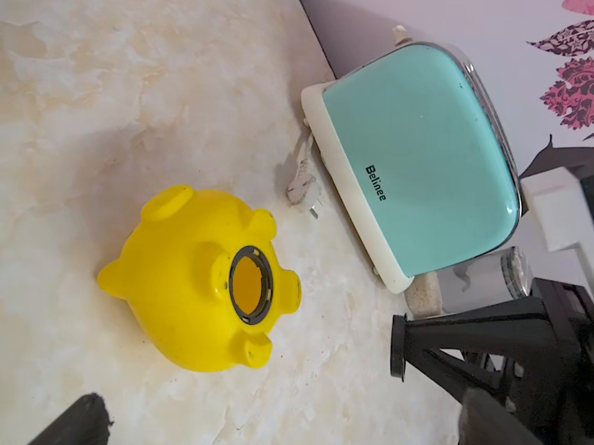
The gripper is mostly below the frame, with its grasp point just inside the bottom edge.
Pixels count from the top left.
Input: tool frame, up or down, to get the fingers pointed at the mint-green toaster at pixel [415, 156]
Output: Move down.
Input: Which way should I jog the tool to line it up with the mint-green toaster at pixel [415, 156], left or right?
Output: Right, as far as I can tell.
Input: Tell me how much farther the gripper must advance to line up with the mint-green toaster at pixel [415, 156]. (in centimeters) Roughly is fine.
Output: 37 cm more.
